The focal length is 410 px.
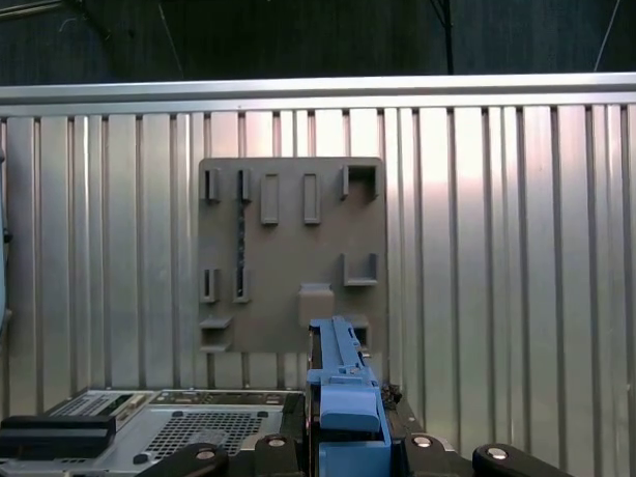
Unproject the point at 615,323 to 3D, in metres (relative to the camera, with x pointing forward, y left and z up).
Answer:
(0.462, -0.338, -0.096)

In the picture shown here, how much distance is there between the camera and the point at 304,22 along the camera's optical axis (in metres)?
1.307

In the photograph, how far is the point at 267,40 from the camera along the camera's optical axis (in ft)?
4.284

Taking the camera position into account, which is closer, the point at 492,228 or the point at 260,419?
the point at 260,419

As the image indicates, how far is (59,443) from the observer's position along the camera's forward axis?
1.032 feet

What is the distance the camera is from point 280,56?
4.278 ft

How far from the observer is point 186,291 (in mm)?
462

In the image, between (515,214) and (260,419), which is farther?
(515,214)

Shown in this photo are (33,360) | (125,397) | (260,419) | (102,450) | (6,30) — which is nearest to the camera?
(102,450)

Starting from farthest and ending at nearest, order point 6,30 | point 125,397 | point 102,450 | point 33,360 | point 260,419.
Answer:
point 6,30
point 33,360
point 125,397
point 260,419
point 102,450

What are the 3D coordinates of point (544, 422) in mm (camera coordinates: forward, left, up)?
(460, -257, -208)

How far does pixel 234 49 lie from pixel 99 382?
1142 mm

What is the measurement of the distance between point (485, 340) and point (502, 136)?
0.234 m

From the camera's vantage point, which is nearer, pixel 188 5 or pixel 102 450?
pixel 102 450

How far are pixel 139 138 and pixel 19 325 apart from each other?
0.834 ft

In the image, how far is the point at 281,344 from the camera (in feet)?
1.491

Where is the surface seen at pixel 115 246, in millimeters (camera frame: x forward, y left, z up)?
(463, 231, -9)

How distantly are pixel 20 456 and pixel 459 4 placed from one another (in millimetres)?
1522

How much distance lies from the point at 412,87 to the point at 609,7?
1.326 metres

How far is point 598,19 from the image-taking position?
132.1 centimetres

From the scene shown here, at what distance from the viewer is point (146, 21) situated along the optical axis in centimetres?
130.8

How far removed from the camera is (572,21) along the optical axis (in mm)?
1318

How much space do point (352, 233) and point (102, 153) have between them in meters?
0.301
